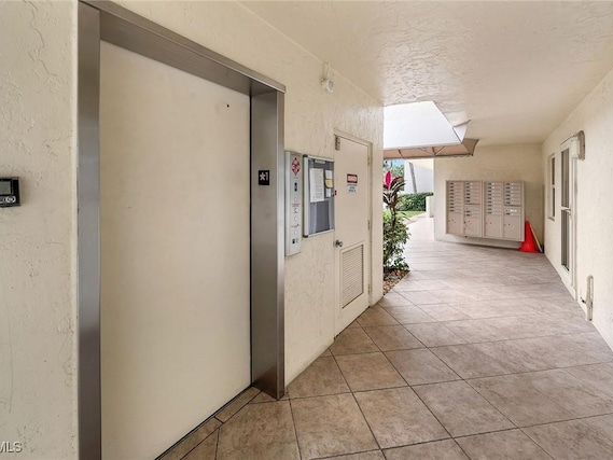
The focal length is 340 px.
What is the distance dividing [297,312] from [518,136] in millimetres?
6525

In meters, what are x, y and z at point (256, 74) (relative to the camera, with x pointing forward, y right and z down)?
(1.98, -0.30, -0.92)

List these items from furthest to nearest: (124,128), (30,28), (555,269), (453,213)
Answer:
(453,213)
(555,269)
(124,128)
(30,28)

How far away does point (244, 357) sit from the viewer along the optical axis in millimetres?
2324

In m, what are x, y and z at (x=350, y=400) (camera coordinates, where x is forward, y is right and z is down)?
(2.28, 0.29, 1.15)

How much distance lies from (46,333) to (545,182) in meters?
8.69

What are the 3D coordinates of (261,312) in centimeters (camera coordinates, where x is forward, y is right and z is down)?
(230, -31, 57)

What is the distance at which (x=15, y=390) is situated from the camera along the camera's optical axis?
103 cm

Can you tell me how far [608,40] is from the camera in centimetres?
244

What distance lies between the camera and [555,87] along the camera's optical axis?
11.7 feet

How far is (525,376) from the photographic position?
2607mm

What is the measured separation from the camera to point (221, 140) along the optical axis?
204 cm

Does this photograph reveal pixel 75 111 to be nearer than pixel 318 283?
Yes

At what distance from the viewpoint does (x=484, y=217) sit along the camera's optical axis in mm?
8350

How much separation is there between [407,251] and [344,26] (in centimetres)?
654

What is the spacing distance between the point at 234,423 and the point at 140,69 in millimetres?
2015

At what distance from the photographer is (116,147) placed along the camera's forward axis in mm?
1491

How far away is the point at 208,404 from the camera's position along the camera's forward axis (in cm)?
204

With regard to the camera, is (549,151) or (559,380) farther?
(549,151)

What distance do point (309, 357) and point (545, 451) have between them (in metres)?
1.53

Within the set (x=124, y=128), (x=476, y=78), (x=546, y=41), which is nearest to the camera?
(x=124, y=128)

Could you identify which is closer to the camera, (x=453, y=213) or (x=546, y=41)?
(x=546, y=41)

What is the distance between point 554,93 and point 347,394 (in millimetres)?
3829
